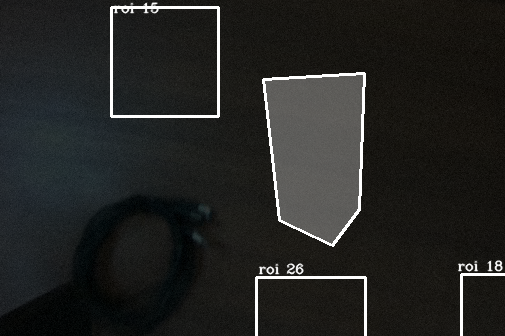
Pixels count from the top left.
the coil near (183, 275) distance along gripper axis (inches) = 10.7
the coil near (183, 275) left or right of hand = left
